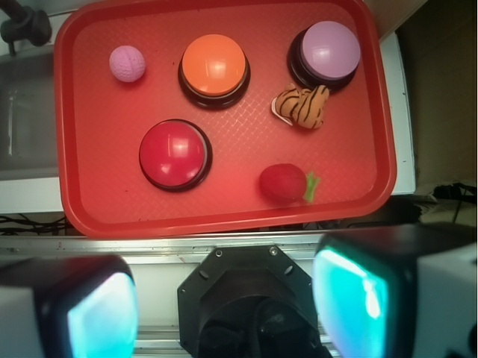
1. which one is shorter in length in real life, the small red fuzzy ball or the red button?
small red fuzzy ball
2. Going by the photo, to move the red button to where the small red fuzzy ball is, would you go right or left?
right
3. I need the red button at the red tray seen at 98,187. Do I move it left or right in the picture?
left
